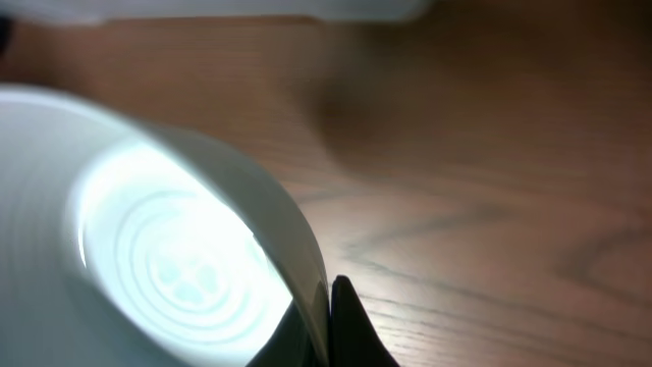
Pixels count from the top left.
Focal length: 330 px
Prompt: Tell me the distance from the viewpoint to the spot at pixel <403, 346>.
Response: 250 millimetres.

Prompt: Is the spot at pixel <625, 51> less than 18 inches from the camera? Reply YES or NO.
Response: YES.

